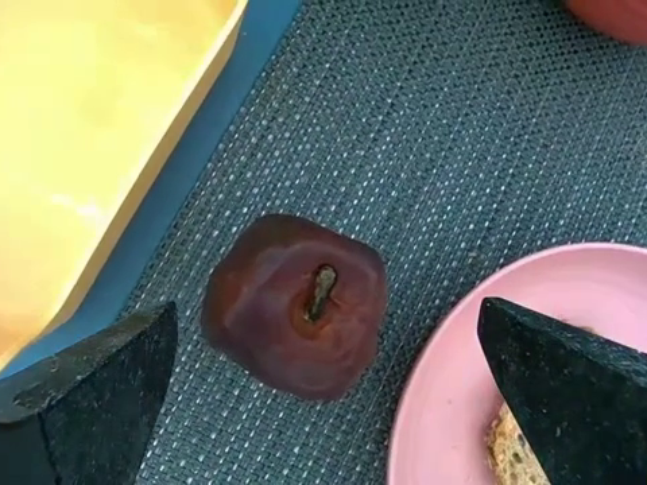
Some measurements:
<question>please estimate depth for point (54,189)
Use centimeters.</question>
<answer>About 18.6 cm</answer>
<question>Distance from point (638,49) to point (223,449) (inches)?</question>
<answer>About 12.0 in</answer>
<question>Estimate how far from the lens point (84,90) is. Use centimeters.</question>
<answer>About 19.3 cm</answer>
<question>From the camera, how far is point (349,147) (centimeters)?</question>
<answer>About 21.6 cm</answer>
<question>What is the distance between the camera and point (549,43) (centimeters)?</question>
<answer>About 24.4 cm</answer>
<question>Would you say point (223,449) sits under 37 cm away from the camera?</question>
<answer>Yes</answer>
